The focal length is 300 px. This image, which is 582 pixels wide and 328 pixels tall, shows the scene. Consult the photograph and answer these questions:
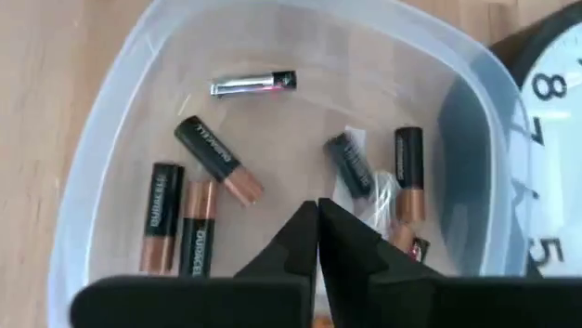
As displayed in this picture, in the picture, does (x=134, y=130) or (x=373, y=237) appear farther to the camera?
(x=134, y=130)

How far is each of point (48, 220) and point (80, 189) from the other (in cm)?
2.0

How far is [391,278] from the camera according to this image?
2.23 inches

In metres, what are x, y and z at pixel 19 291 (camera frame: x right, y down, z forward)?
(-0.126, 0.059, 0.138)

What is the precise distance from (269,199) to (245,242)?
0.026m

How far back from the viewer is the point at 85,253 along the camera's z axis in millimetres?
147

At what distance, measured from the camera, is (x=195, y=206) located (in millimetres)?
151

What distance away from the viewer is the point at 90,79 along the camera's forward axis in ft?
0.507

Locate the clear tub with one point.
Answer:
(108, 136)

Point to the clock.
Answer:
[557, 136]

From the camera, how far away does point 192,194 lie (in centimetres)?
15.3

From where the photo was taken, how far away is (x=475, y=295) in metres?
0.035

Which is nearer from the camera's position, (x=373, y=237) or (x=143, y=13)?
(x=373, y=237)

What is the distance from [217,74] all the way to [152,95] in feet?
0.120

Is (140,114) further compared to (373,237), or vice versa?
(140,114)

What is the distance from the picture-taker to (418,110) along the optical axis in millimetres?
184

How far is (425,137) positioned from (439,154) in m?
0.013

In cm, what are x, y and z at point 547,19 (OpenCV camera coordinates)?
(14.5, -8.2, 17.0)

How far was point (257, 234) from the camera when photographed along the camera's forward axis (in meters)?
0.163
